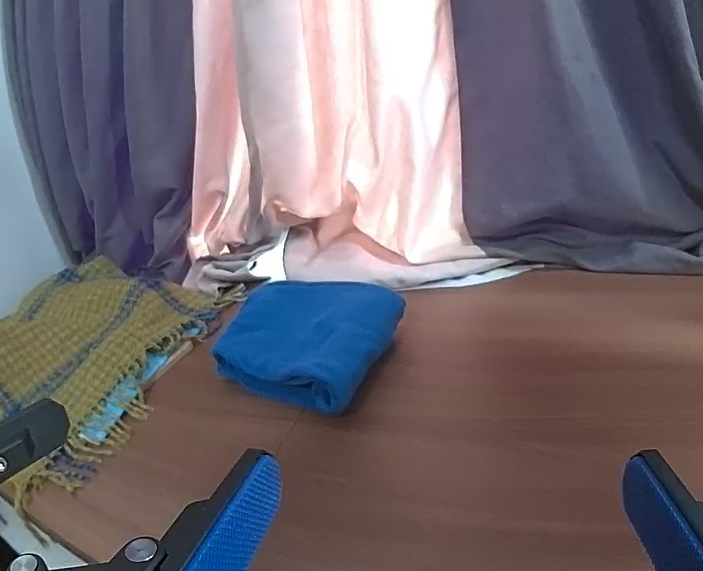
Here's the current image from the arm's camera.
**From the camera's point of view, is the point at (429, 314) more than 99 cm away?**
nope

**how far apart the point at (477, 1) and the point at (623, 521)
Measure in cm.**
about 63.2 cm

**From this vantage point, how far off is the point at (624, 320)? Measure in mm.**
about 512 mm

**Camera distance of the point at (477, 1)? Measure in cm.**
about 54.2 cm

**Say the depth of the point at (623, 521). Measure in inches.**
about 10.9 in

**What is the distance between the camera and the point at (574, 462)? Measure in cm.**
about 34.5 cm

